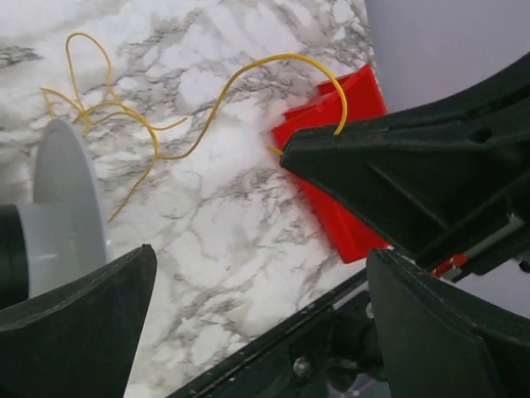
Which is horizontally closer to the image's right edge, the spool seen at (15, 253) or the marble seen at (247, 256)?
The marble.
To nest the marble seen at (247, 256) onto the spool seen at (15, 253), which horizontal direction must the marble seen at (247, 256) move as the camera sees it: right or left?
Left.
Adding atmospheric haze in post, where far objects fade toward gray, which of the marble seen at (247, 256) or the spool seen at (15, 253) would fade more toward gray?
The marble.
With one ping from a sonar on the camera, would it pick up the echo off the spool seen at (15, 253) before the one off the marble seen at (247, 256)?
Yes.
